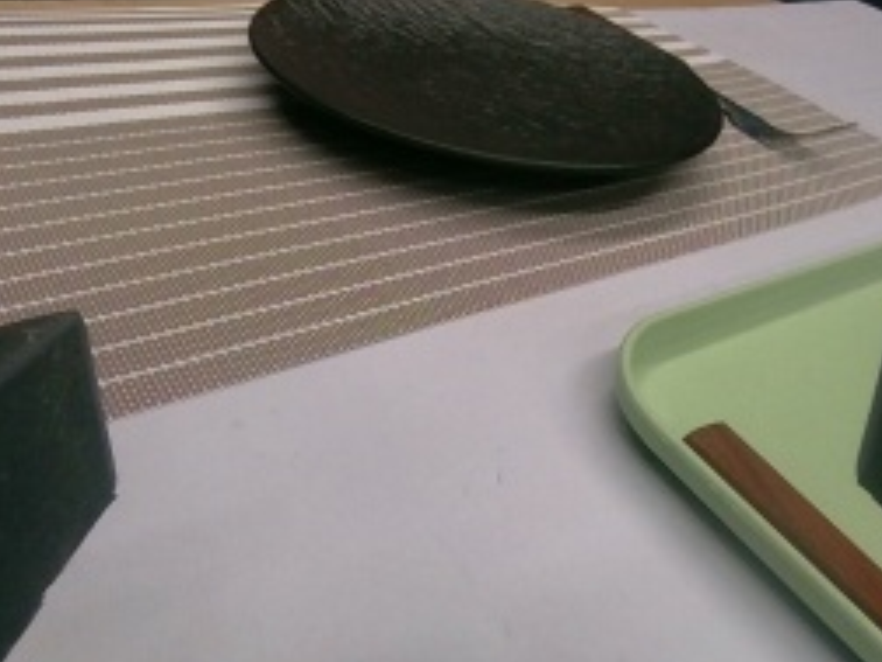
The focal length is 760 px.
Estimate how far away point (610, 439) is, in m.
0.201
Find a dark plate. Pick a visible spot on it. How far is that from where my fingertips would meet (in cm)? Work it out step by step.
Where the fingertips would meet: pixel (482, 353), depth ≈ 10.8 cm
Dark plate: pixel (484, 71), depth ≈ 36.5 cm
Ahead = object depth - fingertip depth = 36.5 - 10.8 = 25.7 cm
Right of the fingertips ≈ 1.2 cm
Down from the fingertips ≈ -14.7 cm
Total distance = √(ahead² + right² + down²) = √(25.7² + 1.2² + (-14.7)²) = 29.6 cm
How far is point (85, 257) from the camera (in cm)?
22.0
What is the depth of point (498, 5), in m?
0.409
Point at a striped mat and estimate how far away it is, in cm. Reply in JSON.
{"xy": [232, 229], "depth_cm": 24.4}
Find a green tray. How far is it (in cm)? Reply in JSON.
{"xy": [687, 341], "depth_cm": 22.9}
